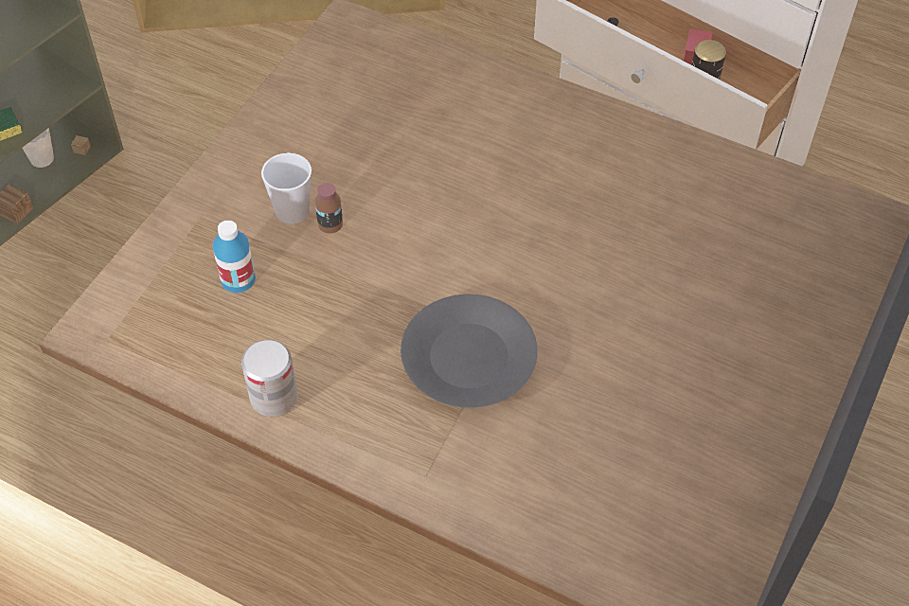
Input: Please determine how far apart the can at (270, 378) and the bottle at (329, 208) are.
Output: About 1.2 ft
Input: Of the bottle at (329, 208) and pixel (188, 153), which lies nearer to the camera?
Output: The bottle at (329, 208)
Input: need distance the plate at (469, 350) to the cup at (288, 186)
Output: About 1.5 ft
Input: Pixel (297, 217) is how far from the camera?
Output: About 7.3 ft
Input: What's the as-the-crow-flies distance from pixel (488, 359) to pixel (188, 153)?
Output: About 4.6 ft
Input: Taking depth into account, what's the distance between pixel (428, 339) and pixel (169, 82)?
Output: About 5.1 ft
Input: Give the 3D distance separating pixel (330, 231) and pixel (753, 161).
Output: About 2.5 ft
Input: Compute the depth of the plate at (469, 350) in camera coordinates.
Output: About 6.8 ft
